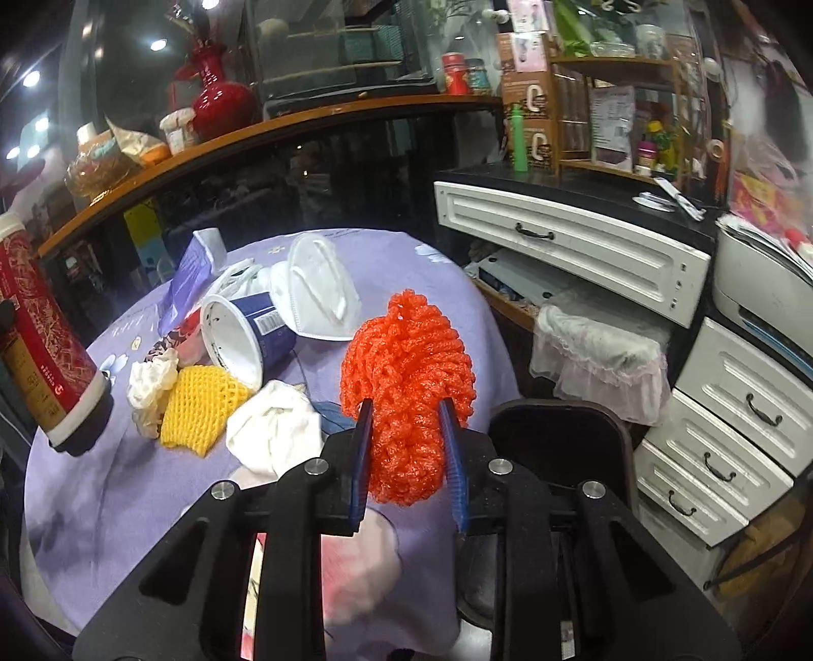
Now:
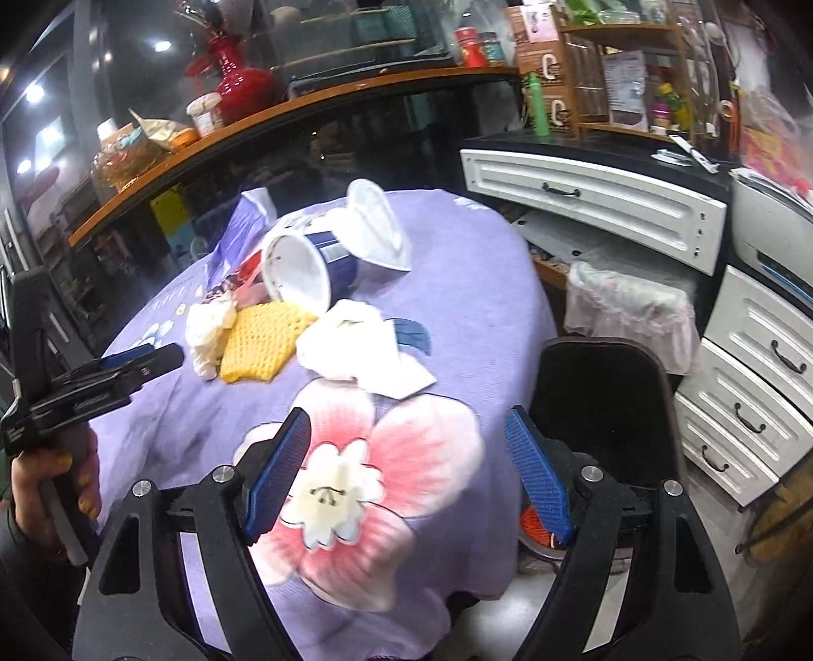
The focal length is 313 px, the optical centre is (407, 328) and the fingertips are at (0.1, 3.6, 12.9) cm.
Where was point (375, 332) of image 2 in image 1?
[301, 423]
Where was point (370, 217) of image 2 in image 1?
[311, 282]
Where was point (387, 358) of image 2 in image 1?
[310, 453]
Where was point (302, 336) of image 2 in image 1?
[232, 415]
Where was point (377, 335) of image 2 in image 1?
[302, 427]
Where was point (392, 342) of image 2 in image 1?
[316, 437]
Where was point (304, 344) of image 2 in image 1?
[232, 429]
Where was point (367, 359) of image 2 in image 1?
[290, 452]
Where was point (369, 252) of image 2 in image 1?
[307, 324]
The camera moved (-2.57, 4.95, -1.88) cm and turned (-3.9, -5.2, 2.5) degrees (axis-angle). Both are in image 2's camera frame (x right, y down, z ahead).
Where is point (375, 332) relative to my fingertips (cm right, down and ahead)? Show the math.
In image 1: (301, 423)
Lens distortion: too large to triangulate
Estimated depth ≈ 20.9 cm
Right of the camera = (x - centre x) · depth / focal length = (375 - 407) · 20.9 / 313 = -2.1 cm
Down from the camera = (y - centre y) · depth / focal length = (332 - 328) · 20.9 / 313 = 0.3 cm
From the fingertips = (right, down, depth) - fingertips = (-2.1, 0.3, 20.9) - (0.1, 3.6, 12.9) = (-2.2, -3.3, 8.0) cm
Would closing now pinch that exact spot? no
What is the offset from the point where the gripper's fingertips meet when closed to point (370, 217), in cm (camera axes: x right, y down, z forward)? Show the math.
In image 1: (311, 282)
Lens distortion: too large to triangulate
Estimated depth ≈ 28.0 cm
Right of the camera ≈ -3.5 cm
Down from the camera ≈ -10.4 cm
From the fingertips = (right, down, depth) - fingertips = (-3.5, -10.4, 28.0) - (0.1, 3.6, 12.9) = (-3.6, -14.0, 15.1) cm
Would closing now pinch that exact spot? no
